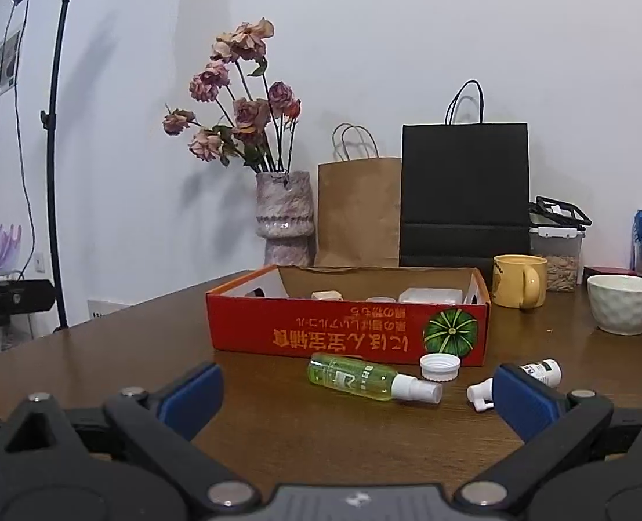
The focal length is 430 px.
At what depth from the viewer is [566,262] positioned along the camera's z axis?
0.721 meters

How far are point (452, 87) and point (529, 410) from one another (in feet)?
2.919

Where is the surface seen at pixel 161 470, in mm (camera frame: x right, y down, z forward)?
(-27, 35, 63)

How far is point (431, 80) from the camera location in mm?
869

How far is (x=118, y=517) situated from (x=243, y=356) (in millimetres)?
456

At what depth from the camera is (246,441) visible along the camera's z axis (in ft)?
1.030

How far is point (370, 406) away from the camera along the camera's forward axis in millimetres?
362

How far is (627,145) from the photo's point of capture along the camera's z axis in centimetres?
71.3

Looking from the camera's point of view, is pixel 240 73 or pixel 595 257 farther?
pixel 240 73

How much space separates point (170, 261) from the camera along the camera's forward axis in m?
1.248

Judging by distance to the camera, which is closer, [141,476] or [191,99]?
[141,476]

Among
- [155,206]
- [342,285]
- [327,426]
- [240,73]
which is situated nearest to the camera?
[327,426]

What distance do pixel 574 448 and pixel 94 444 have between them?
0.099 metres

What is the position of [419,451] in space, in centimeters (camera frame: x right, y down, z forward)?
(7.0, 14.0, 28.7)

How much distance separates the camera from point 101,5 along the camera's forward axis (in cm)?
127.3

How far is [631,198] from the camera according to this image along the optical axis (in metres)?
0.727

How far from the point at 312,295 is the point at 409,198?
0.309 meters

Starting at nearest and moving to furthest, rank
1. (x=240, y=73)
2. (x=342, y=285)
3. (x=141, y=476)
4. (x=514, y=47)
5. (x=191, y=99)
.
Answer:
(x=141, y=476) < (x=342, y=285) < (x=514, y=47) < (x=240, y=73) < (x=191, y=99)

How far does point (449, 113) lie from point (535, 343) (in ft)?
1.869

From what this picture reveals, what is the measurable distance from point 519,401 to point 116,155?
4.771 feet

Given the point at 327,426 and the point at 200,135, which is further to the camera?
the point at 200,135

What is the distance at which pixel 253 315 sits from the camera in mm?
487

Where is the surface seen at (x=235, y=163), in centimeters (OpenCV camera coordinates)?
(-22.7, -25.3, 110.5)
